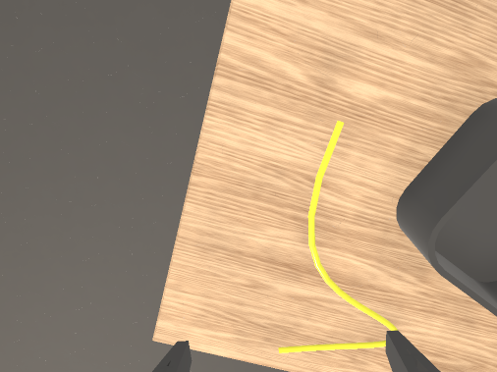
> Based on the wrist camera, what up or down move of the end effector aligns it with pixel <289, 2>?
Up 141 millimeters.
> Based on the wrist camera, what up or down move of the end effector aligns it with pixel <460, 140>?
Up 43 millimeters.
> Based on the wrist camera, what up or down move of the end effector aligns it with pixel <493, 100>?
Up 72 millimeters.
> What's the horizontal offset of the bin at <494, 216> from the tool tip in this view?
Right 196 millimeters.
